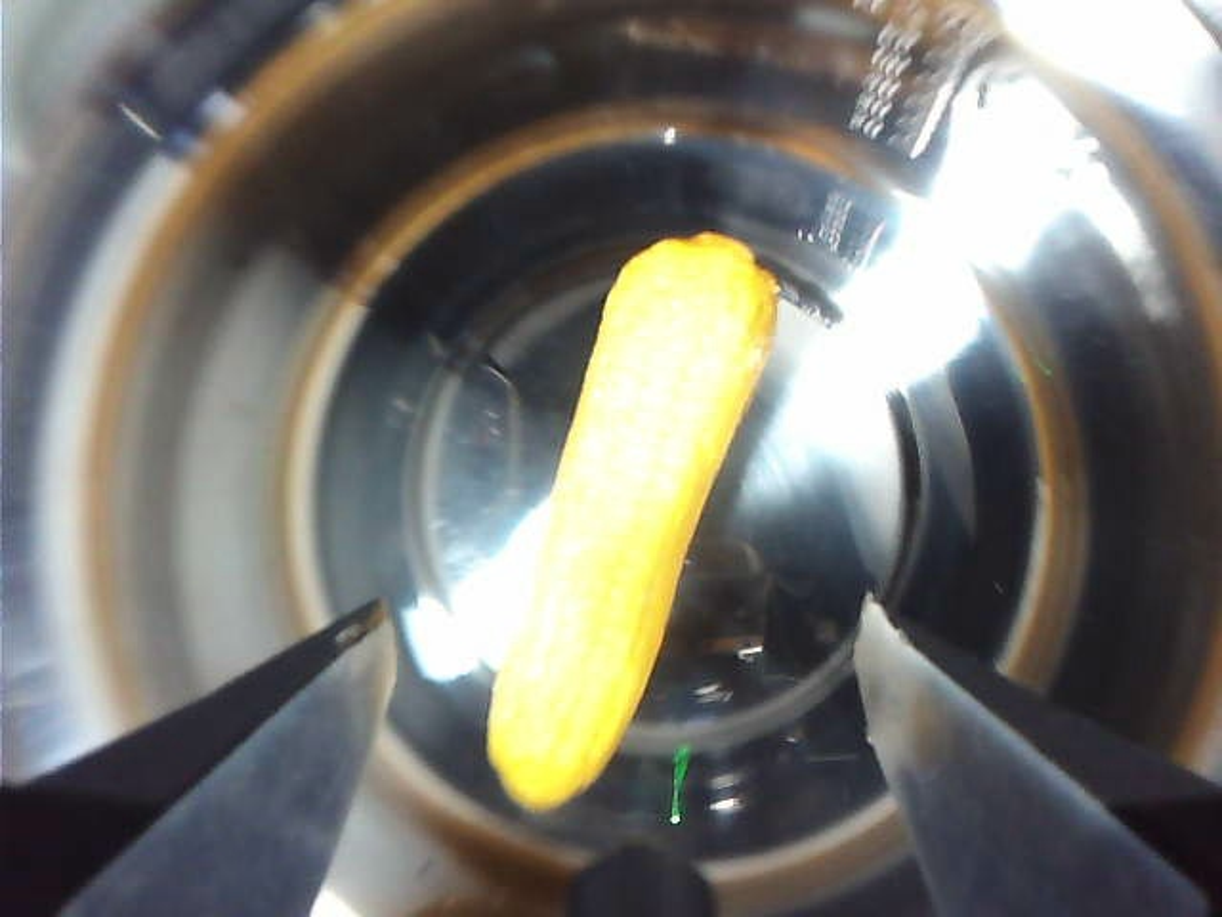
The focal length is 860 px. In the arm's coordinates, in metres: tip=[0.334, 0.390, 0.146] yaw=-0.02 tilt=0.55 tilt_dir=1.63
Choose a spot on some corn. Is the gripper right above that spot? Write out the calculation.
Corn: pixel (640, 505)
Going straight down, the gripper lands at: (634, 618)
Offset right in the picture ≈ 0.002 m
Offset up in the picture ≈ 0.024 m
Picture right, in the arm's axes = (cos(yaw), sin(yaw)) = (cos(-0.02), sin(-0.02)) = (1.000, -0.020)
Picture up, in the arm's axes = (-sin(yaw), cos(yaw)) = (0.020, 1.000)
Move = offset right × picture right + offset up × picture up = 0.002 × (1.000, -0.020) + 0.024 × (0.020, 1.000) = (0.002, 0.024) m
Target = tip + move = (0.334, 0.390) + (0.002, 0.024) = (0.336, 0.414) m
Distance to move = √(0.002² + 0.024²) = 0.024 m
Lined up (within 0.02 m)? 0.024 ≥ 0.02, so no
